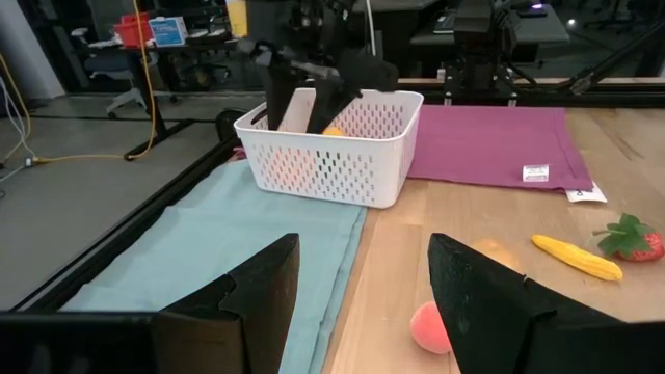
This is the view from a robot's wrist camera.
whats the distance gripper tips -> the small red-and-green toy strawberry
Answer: 27.0cm
